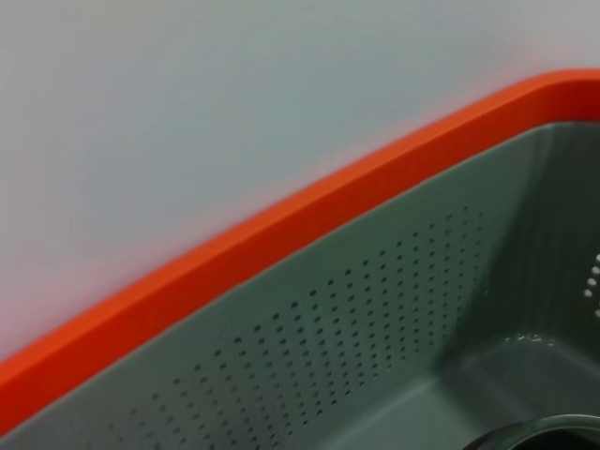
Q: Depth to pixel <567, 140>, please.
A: 27.6 cm.
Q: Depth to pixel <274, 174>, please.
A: 21.7 cm.
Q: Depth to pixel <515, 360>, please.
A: 36.8 cm.
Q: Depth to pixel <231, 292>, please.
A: 22.6 cm.
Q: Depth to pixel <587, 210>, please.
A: 29.6 cm.
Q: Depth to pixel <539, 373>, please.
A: 35.9 cm.
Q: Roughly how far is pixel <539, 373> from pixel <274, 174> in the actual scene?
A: 24.1 cm.
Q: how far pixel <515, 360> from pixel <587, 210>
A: 11.8 cm.
